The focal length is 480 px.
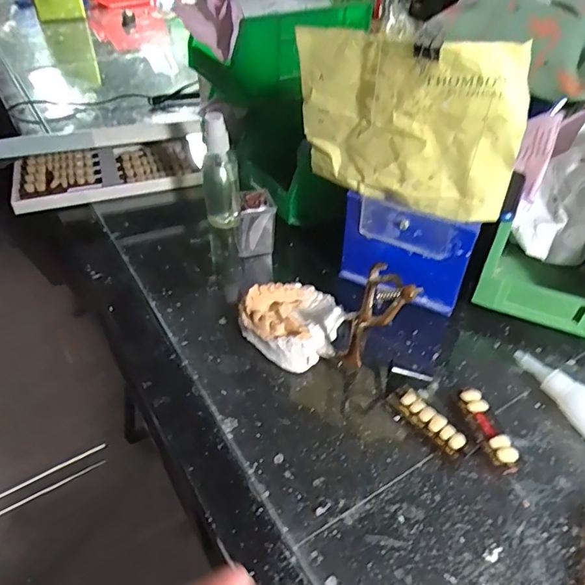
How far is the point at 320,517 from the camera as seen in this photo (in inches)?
10.92

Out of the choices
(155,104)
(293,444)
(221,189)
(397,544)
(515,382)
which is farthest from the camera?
(155,104)

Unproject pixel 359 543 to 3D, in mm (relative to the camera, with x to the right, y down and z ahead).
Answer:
(38, 140, 268)

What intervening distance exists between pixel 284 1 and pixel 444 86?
0.251 metres

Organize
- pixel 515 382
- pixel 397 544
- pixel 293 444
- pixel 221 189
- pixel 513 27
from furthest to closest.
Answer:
1. pixel 513 27
2. pixel 221 189
3. pixel 515 382
4. pixel 293 444
5. pixel 397 544

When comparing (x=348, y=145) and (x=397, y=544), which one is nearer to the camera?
(x=397, y=544)

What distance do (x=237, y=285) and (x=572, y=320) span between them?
0.268 meters

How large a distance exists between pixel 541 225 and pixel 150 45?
40.70 inches

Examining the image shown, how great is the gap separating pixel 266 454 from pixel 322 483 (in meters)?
0.039

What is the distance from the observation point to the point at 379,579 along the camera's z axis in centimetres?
25.4

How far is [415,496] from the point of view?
28.6cm

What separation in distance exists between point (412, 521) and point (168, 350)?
21.3cm

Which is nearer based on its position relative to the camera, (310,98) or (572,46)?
(310,98)

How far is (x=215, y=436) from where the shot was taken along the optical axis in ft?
1.036

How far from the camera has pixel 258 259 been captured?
454 mm

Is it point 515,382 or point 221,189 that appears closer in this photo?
point 515,382

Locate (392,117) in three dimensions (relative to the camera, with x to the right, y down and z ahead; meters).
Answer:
(0.065, -0.114, 0.312)

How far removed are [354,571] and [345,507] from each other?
34mm

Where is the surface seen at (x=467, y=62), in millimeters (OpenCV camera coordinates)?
(98, -130, 270)

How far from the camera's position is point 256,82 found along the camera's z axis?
18.61 inches

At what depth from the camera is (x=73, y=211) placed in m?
0.523

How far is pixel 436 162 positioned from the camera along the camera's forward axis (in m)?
0.329

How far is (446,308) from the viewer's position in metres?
0.392
